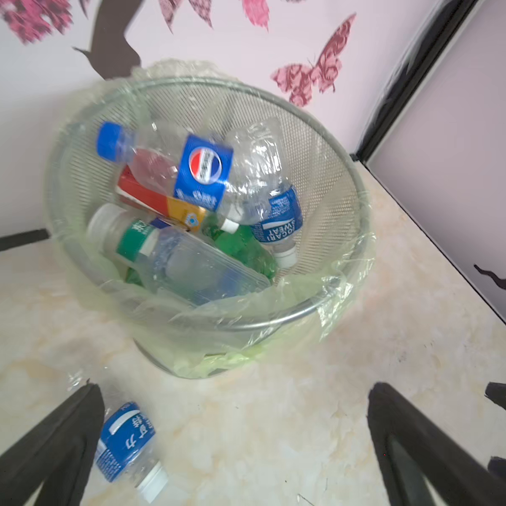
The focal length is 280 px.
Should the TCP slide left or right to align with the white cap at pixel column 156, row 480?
Left.

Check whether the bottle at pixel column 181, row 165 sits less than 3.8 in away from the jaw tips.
Nope.

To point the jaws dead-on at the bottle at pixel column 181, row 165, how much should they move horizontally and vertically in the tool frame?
Left 1.8 in, then up 1.1 in.

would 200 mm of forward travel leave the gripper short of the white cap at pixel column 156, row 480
Nope.

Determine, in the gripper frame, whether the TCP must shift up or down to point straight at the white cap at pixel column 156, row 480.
Down.

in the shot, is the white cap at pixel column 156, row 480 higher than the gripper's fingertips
Nope.

